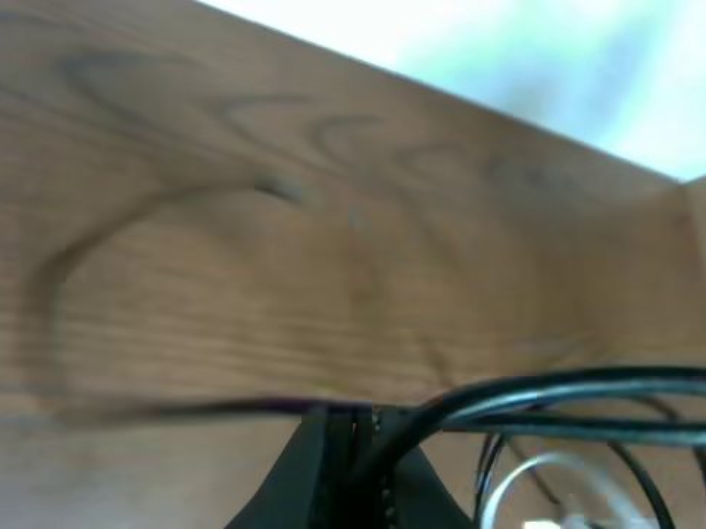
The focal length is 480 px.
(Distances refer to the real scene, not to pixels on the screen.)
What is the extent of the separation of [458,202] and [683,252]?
1.792 ft

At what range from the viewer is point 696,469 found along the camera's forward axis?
67.6 cm

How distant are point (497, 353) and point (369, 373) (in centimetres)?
17.1

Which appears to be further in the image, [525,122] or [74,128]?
[525,122]

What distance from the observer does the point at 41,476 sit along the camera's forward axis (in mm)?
282

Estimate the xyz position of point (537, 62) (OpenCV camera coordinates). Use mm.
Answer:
(207, -227, 533)

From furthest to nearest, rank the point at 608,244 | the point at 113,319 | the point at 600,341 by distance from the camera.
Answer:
the point at 608,244, the point at 600,341, the point at 113,319

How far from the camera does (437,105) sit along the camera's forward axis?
0.56m

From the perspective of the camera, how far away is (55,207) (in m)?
0.32

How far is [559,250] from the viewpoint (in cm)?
62.7

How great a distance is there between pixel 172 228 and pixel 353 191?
17.6 cm

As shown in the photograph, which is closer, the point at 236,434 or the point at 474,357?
the point at 236,434

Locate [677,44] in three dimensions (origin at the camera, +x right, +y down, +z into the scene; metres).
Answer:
(0.354, -0.240, 0.517)

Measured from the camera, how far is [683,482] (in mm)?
653

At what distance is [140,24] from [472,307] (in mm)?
407

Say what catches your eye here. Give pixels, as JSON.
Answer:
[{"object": "black cable", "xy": [569, 396]}]

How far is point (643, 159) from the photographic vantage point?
795 millimetres

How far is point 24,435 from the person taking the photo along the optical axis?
0.28 meters
